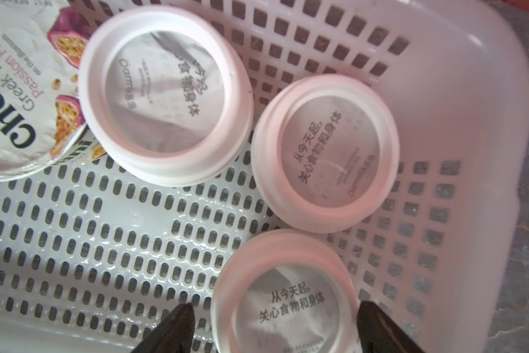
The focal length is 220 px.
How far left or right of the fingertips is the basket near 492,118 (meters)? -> Right by 0.09 m.
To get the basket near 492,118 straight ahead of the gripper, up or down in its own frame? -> Up.
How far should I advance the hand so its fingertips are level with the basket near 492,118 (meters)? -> 0.03 m.
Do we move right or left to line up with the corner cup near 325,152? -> Right.
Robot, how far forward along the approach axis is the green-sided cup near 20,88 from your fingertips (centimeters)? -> 5 cm.
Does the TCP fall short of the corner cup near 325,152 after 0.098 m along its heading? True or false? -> False.
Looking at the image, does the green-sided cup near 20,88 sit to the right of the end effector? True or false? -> False.
